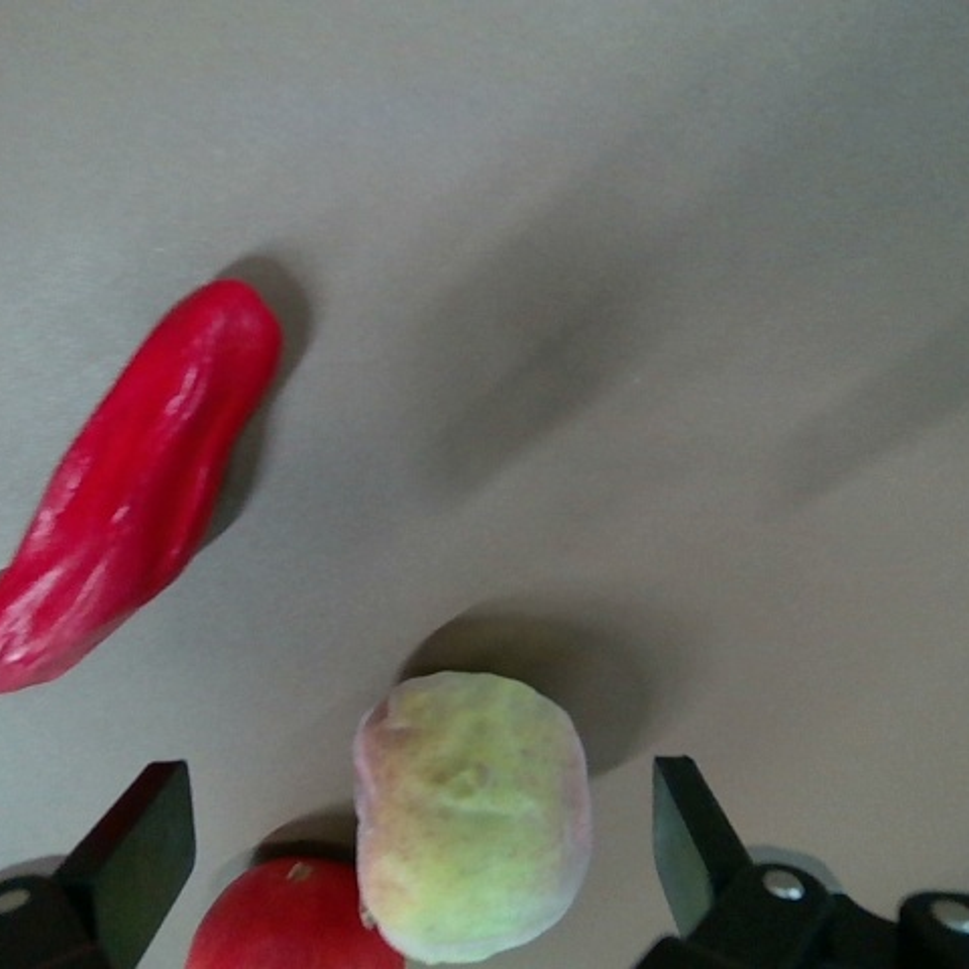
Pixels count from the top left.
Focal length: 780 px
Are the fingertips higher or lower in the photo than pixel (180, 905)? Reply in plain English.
The fingertips are higher in the photo.
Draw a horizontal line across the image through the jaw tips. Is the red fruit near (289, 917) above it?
No.
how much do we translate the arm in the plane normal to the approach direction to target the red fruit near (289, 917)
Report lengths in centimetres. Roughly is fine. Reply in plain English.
Just 5 centimeters to the left and 9 centimeters down.
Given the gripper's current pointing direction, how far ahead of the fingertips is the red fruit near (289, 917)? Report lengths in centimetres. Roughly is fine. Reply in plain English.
About 8 centimeters.
